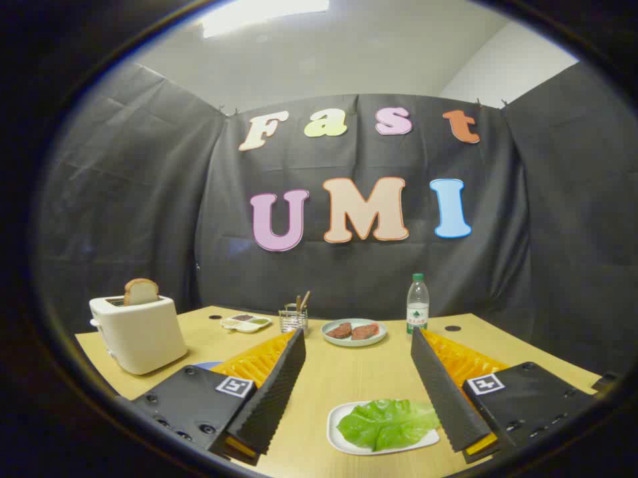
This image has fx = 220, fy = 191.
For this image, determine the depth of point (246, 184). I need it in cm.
around 112.3 cm

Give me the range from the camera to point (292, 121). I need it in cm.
around 112.8 cm

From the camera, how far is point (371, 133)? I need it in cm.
around 98.8 cm

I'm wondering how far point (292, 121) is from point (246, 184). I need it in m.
around 0.512 m

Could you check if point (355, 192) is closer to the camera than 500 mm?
no

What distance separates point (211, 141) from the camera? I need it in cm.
around 114.9 cm

